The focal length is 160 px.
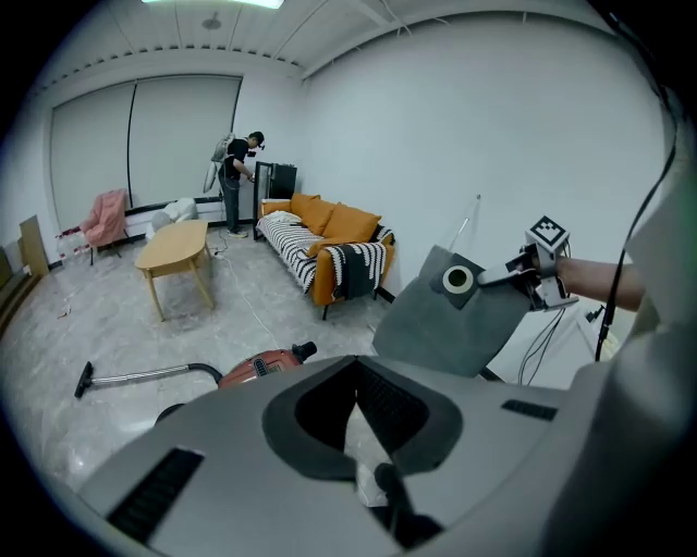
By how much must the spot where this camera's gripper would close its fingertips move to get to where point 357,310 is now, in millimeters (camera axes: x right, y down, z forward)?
(48, 220, 1256)

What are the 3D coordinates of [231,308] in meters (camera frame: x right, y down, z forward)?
(-0.889, 0.226, 1.061)

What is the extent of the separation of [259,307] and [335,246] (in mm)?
751

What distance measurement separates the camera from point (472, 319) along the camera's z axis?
0.255 m

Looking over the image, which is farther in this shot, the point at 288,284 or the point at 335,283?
the point at 288,284

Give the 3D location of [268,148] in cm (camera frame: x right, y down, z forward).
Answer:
(-129.0, -203.1, 202.7)

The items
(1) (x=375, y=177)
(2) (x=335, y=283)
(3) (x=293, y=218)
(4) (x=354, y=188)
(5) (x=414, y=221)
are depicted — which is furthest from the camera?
(3) (x=293, y=218)

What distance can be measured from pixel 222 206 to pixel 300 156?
1.551 m

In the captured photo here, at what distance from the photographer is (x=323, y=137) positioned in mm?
1728

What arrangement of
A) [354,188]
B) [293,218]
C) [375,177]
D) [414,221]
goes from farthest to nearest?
1. [293,218]
2. [354,188]
3. [375,177]
4. [414,221]

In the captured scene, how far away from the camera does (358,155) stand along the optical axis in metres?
1.413

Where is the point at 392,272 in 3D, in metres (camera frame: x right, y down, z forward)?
(0.372, -0.050, 1.451)

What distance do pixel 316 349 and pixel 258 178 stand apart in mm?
2086

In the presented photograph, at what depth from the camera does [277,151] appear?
6.940 ft

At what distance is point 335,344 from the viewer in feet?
3.417

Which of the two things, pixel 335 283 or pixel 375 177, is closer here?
pixel 335 283

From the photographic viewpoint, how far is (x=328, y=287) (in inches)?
40.44

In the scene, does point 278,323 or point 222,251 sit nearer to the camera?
point 278,323

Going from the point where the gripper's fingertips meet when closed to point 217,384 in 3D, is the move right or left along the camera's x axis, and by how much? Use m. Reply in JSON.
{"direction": "left", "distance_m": 0.678}

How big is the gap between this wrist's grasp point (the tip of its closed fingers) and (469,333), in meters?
0.251

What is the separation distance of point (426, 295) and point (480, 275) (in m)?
0.116

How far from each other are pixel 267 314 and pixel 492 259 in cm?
155.6

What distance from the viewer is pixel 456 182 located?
2.887ft

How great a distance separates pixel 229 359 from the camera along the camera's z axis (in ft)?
2.485

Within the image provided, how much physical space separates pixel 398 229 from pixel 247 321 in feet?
4.404

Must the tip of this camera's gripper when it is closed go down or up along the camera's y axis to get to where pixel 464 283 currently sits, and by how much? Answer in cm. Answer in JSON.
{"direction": "up", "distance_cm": 4.3}

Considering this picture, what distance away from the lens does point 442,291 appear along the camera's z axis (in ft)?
1.032
